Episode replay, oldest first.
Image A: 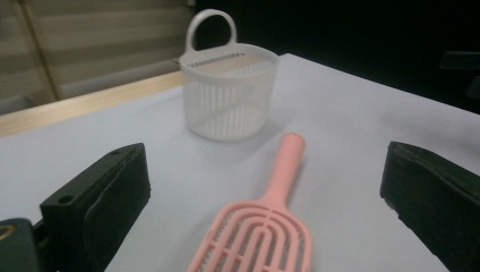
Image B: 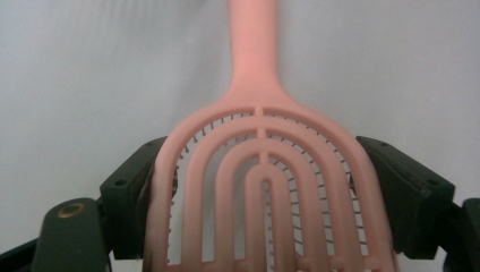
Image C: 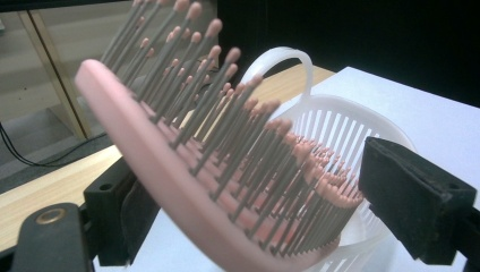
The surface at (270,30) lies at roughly 1339 millimeters from the camera.
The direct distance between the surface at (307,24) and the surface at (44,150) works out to 1475 millimeters.
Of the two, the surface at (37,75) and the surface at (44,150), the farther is the surface at (44,150).
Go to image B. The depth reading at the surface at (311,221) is 67 millimeters.
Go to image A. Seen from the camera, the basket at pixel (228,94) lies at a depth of 270 millimeters.
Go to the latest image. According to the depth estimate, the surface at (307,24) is 1233 millimeters from the camera.
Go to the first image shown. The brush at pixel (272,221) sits 192 millimeters from the camera.
